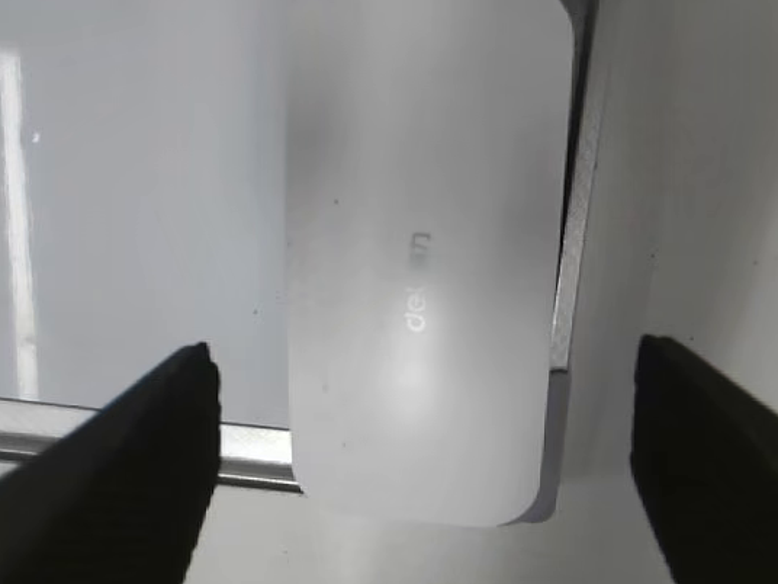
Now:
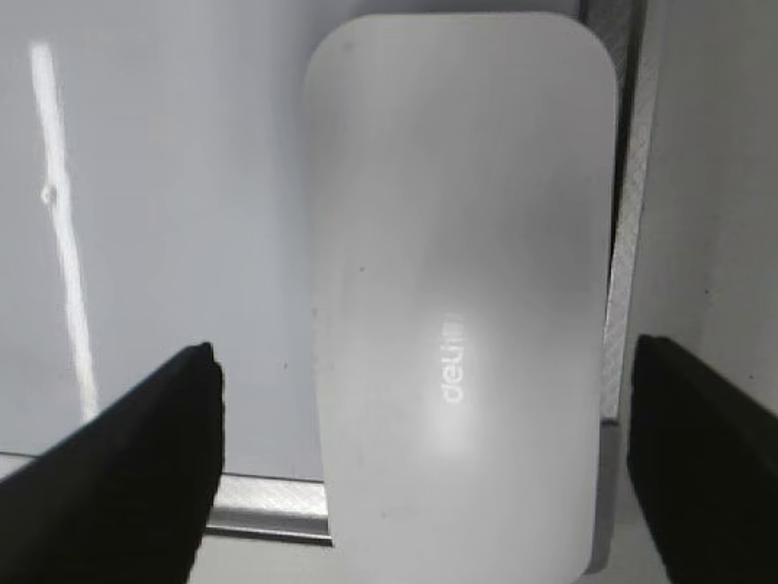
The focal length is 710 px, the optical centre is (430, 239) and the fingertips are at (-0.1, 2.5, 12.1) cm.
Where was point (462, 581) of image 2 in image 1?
[417, 515]
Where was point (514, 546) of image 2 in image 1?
[467, 481]
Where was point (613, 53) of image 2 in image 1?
[572, 19]
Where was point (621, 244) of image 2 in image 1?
[575, 200]
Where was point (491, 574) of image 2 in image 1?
[444, 509]
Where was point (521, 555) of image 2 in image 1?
[473, 490]
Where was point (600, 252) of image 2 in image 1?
[554, 208]
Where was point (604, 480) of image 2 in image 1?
[552, 426]
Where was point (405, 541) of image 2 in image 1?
[366, 472]
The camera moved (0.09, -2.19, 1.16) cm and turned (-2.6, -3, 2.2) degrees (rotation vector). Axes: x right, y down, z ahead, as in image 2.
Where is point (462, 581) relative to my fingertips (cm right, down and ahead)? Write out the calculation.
Same point in image 1: (417, 515)
Lens distortion: small
With the camera's turn undone = (417, 515) rotated by (2.6, 3, -2.2) degrees = (464, 478)
Parallax in y = 478 − 581 = -103 px
Pixels from centre = 478 − 239 = 239 px
Depth = (focal length × move down − pixels from centre × move ahead) ÷ parallax = (710 × (-2.19) − 239 × 1.16) ÷ (-103) = (-1554.9 − 277.24) ÷ (-103) = -1832.14 ÷ (-103) = 17.8 cm
Right of the camera = (x − centre x) × depth ÷ focal length = (462 − 430) × 17.8 ÷ 710 = 0.8 cm
Down from the camera = (y − centre y) × depth ÷ focal length = (581 − 239) × 17.8 ÷ 710 = 8.6 cm
Offset = (right, down, depth) − fingertips = (0.8, 8.6, 17.8) − (-0.1, 2.5, 12.1) = (0.9, 6.1, 5.7) cm
If I closed now, would that point be between the fingertips? no
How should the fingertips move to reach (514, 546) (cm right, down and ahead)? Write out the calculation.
Same point in image 1: (467, 481)
Lens distortion: small
With the camera's turn undone = (467, 481) rotated by (2.6, 3, -2.2) degrees = (512, 444)
Parallax in y = 444 − 546 = -102 px
Pixels from centre = 444 − 239 = 205 px
Depth = (focal length × move down − pixels from centre × move ahead) ÷ parallax = (710 × (-2.19) − 205 × 1.16) ÷ (-102) = (-1554.9 − 237.8) ÷ (-102) = -1792.7 ÷ (-102) = 17.6 cm
Right of the camera = (x − centre x) × depth ÷ focal length = (514 − 430) × 17.6 ÷ 710 = 2.1 cm
Down from the camera = (y − centre y) × depth ÷ focal length = (546 − 239) × 17.6 ÷ 710 = 7.6 cm
Offset = (right, down, depth) − fingertips = (2.1, 7.6, 17.6) − (-0.1, 2.5, 12.1) = (2.2, 5.1, 5.5) cm
If I closed now, would that point be between the fingertips? no
